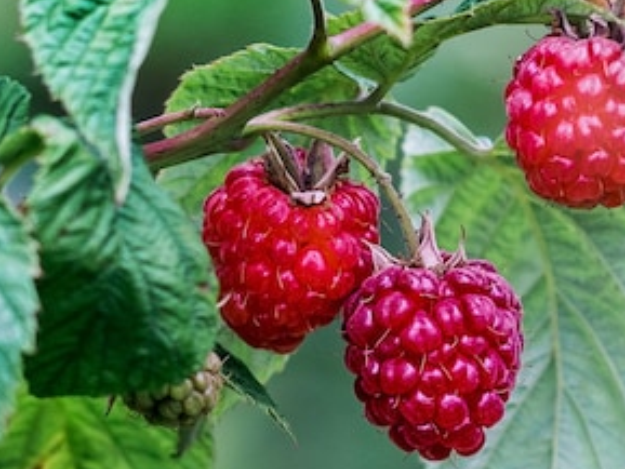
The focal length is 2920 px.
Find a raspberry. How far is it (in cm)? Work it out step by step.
Pixel: (433, 351)
Edges: (427, 221), (437, 459)
Apparent size = √((437 − 427)² + (459 − 221)²) = 238 px
True size ≈ 2.8 cm
Distance from the camera = focal length × true size ÷ apparent size = 2920 × 2.8 ÷ 238 = 34.4 cm
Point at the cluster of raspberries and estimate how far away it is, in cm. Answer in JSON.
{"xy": [556, 145], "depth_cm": 32.4}
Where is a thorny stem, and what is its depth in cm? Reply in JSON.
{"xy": [351, 37], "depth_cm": 31.3}
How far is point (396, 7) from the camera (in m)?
0.281
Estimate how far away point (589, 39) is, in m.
0.326
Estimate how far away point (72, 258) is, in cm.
28.5
